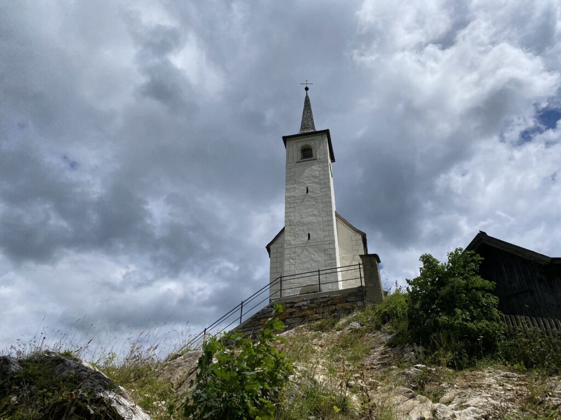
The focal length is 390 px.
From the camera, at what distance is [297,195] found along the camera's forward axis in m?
21.5

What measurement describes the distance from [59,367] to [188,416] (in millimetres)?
2320

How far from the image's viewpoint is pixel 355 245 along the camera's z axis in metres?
20.8

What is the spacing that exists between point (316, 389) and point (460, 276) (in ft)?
18.3

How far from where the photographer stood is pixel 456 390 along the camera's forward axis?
22.3ft

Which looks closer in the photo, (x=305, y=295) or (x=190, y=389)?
(x=190, y=389)

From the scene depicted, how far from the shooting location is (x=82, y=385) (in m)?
5.14

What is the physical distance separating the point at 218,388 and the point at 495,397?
4.75 metres

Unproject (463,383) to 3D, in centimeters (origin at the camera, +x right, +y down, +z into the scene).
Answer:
(333, 316, 712)

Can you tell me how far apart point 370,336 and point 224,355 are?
714 centimetres

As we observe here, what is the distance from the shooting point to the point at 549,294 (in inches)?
434

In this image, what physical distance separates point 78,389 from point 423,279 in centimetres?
806

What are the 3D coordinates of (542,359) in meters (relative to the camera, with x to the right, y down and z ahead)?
(5.28, 3.02, 7.91)

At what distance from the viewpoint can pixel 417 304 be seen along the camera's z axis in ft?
32.6

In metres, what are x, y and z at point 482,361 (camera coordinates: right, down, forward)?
(4.25, 3.19, 8.26)

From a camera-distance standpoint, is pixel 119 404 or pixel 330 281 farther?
pixel 330 281

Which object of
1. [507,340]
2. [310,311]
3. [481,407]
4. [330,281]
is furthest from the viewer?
[330,281]

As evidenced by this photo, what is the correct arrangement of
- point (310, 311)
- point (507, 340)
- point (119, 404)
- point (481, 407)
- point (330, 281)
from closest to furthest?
1. point (119, 404)
2. point (481, 407)
3. point (507, 340)
4. point (310, 311)
5. point (330, 281)

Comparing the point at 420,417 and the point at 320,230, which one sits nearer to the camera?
the point at 420,417

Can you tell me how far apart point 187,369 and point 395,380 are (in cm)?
424

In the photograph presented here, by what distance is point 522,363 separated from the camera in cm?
783

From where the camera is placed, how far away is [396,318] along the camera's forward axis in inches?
439

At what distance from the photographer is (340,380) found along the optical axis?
681cm
